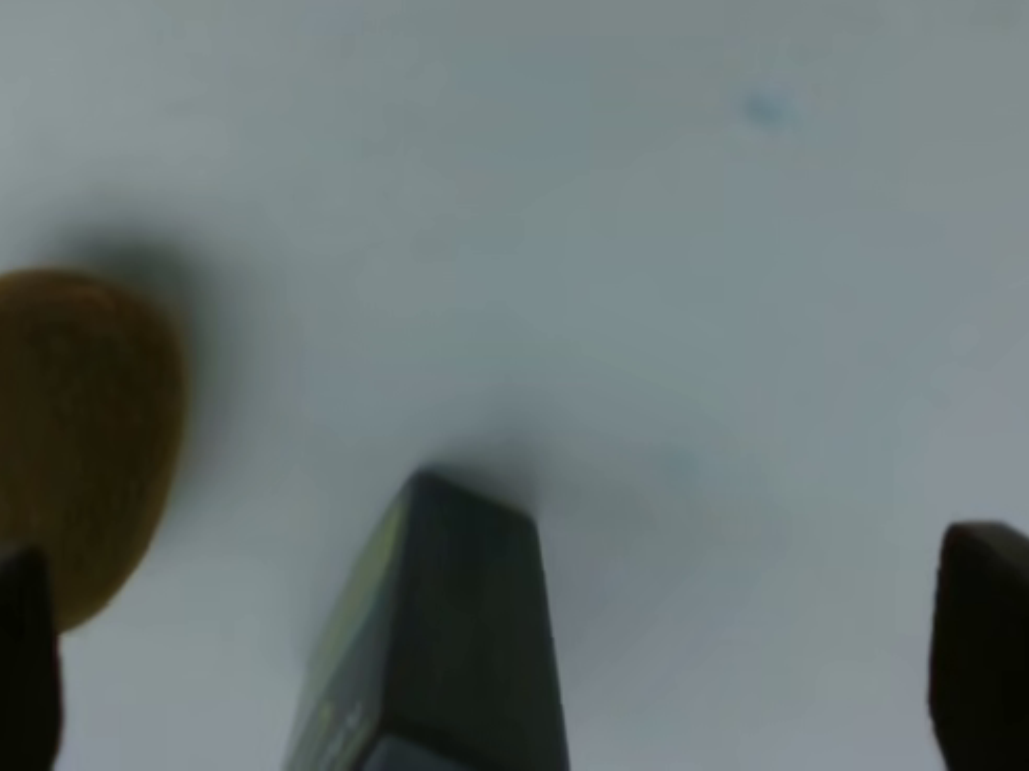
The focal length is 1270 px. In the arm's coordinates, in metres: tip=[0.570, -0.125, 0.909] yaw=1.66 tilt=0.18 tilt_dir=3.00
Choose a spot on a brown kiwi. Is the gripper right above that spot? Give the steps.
Brown kiwi: at (38, 429)
Going straight down, the gripper lands at: (416, 234)
Error right in the picture ~ -0.073 m
Error up in the picture ~ -0.027 m
Picture right, in the arm's axes = (cos(yaw), sin(yaw)) = (cos(1.66), sin(1.66)) = (-0.089, 0.996)
Picture up, in the arm's axes = (-sin(yaw), cos(yaw)) = (-0.996, -0.089)
Move = error right * picture right + error up * picture up = -0.073 * (-0.089, 0.996) + (-0.027) * (-0.996, -0.089) = (0.033, -0.070) m
Target = tip + move = (0.570, -0.125) + (0.033, -0.070) = (0.603, -0.195) m
Length of the move = sqrt(0.033**2 + (-0.070)**2) = 0.077 m
Lined up (within 0.02 m)? 0.077 >= 0.02, so no
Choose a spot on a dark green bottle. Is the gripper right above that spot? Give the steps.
Dark green bottle: at (438, 625)
Going straight down, the gripper lands at: (416, 234)
Error right in the picture ~ 0.001 m
Error up in the picture ~ -0.055 m
Picture right, in the arm's axes = (cos(yaw), sin(yaw)) = (cos(1.66), sin(1.66)) = (-0.089, 0.996)
Picture up, in the arm's axes = (-sin(yaw), cos(yaw)) = (-0.996, -0.089)
Move = error right * picture right + error up * picture up = 0.001 * (-0.089, 0.996) + (-0.055) * (-0.996, -0.089) = (0.055, 0.006) m
Target = tip + move = (0.570, -0.125) + (0.055, 0.006) = (0.625, -0.119) m
Length of the move = sqrt(0.055**2 + 0.006**2) = 0.055 m
Lined up (within 0.02 m)? 0.055 >= 0.02, so no
